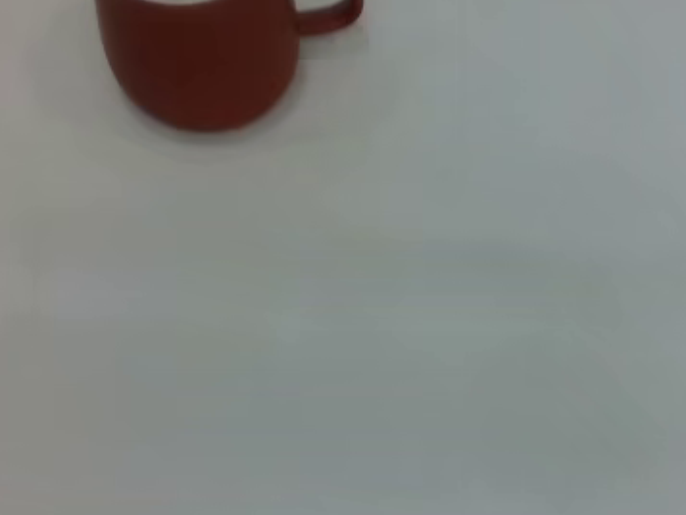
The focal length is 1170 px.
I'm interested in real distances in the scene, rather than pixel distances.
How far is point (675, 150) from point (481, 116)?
0.320ft

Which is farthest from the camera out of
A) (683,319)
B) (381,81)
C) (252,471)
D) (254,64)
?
(381,81)

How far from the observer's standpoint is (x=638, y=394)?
1.659 ft

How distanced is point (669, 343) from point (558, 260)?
64 millimetres

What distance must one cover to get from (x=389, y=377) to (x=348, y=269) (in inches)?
2.31

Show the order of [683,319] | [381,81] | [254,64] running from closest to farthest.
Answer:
[683,319] < [254,64] < [381,81]

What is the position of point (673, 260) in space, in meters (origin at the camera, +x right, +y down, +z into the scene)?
(0.155, 0.001, 0.542)

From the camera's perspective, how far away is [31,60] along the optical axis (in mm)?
610

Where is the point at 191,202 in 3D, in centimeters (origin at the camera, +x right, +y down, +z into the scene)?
(-7.2, -2.6, 56.4)

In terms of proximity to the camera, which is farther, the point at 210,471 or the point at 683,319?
the point at 683,319

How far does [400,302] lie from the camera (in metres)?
0.533

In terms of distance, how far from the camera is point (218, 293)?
0.538m

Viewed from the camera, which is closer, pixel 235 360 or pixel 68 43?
pixel 235 360

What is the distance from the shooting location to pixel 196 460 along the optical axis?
494 mm

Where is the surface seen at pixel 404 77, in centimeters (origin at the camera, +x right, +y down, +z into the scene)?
(3.2, -9.1, 60.2)

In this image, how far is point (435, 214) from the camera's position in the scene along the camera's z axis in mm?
559

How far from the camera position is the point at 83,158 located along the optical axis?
578mm

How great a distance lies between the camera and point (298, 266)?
544 mm

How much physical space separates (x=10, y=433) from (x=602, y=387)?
0.255 meters

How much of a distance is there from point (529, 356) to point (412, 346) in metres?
0.053

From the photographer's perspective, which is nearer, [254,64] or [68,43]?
[254,64]

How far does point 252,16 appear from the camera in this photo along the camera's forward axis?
542mm

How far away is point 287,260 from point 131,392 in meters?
0.094
